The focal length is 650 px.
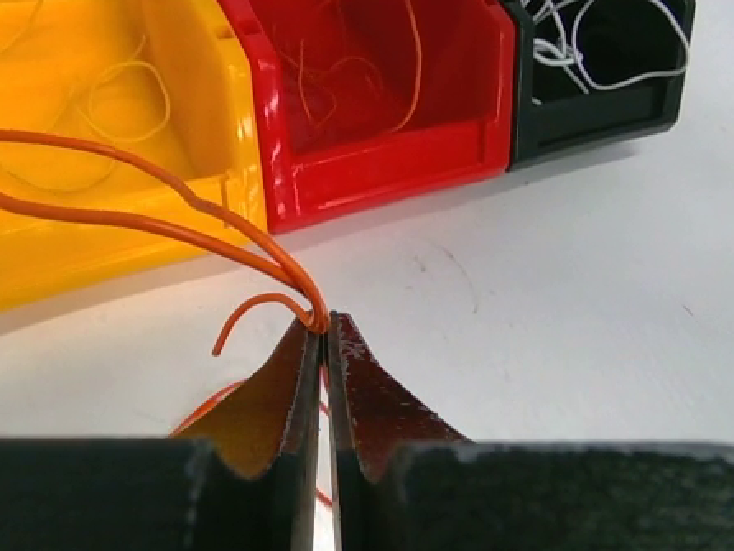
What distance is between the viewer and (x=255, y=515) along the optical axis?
46 millimetres

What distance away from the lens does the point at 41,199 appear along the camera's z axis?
252 mm

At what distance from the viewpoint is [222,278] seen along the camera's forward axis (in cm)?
26.3

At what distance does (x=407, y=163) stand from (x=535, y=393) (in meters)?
0.112

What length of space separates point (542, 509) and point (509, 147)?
0.918 feet

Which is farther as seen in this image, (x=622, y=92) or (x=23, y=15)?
(x=622, y=92)

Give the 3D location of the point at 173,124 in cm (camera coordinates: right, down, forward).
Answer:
(-8.7, -6.8, 28.3)

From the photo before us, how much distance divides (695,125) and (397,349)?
266 mm

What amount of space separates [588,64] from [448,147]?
0.151 meters

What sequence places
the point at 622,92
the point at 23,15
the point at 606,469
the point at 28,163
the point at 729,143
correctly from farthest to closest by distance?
the point at 729,143
the point at 622,92
the point at 23,15
the point at 28,163
the point at 606,469

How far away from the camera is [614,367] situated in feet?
0.984

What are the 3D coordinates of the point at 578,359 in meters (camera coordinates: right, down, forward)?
(0.094, 0.037, 0.296)

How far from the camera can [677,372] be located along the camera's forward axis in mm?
309

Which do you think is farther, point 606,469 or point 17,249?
point 17,249

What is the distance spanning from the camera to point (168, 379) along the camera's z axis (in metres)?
0.237

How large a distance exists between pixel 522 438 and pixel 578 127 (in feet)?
0.497

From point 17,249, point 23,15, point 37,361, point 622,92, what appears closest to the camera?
point 17,249

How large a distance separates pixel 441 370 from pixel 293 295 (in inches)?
2.73

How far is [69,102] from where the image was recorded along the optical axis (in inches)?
10.88

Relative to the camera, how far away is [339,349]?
4.54 inches

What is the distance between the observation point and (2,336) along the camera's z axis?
225mm

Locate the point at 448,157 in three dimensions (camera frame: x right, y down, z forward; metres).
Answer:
(0.035, -0.052, 0.281)
